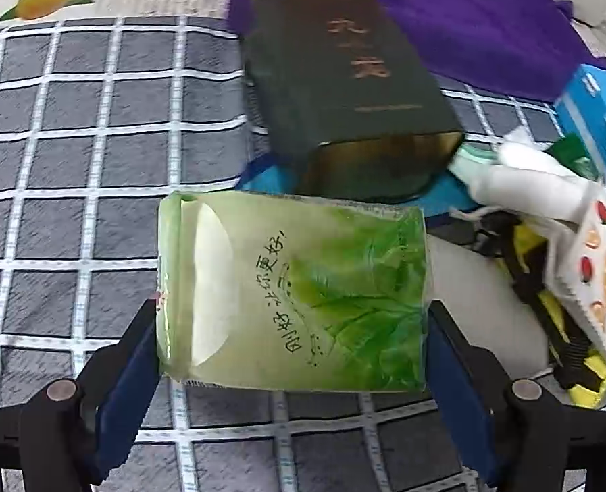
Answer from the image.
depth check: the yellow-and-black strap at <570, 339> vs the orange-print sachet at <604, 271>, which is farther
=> yellow-and-black strap
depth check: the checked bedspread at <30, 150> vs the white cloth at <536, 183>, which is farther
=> checked bedspread
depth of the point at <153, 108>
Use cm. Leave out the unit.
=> 21.4
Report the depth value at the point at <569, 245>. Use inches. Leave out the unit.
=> 5.0
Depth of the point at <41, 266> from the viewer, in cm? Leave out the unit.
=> 16.9
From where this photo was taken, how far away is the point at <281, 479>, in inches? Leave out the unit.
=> 5.7
